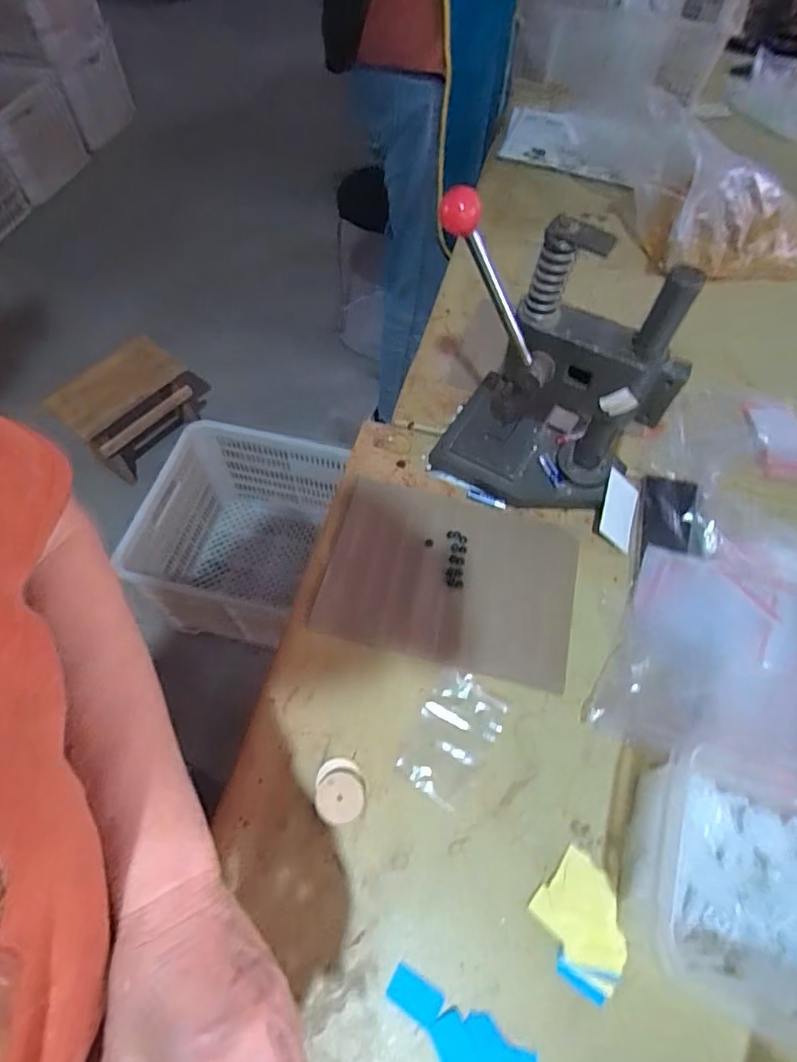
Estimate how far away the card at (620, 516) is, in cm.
65.0
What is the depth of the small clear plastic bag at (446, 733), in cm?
53.5
